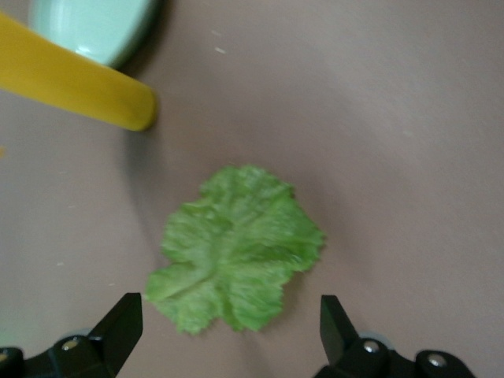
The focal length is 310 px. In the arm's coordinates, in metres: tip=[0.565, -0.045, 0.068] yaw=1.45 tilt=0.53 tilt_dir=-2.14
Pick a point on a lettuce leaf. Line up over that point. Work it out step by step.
Lettuce leaf: pixel (236, 252)
Spot straight below the gripper: (272, 283)
Gap right in the picture ≈ -0.029 m
Gap up in the picture ≈ 0.021 m
Picture right, in the arm's axes = (cos(yaw), sin(yaw)) = (cos(1.45), sin(1.45)) = (0.121, 0.993)
Picture up, in the arm's axes = (-sin(yaw), cos(yaw)) = (-0.993, 0.121)
Move = gap right × picture right + gap up × picture up = -0.029 × (0.121, 0.993) + 0.021 × (-0.993, 0.121) = (-0.024, -0.026) m
New position = tip + move = (0.565, -0.045) + (-0.024, -0.026) = (0.541, -0.071) m
Length of the move = √((-0.024)² + (-0.026)²) = 0.035 m
Already lined up (within 0.02 m)? 0.035 ≥ 0.02, so no
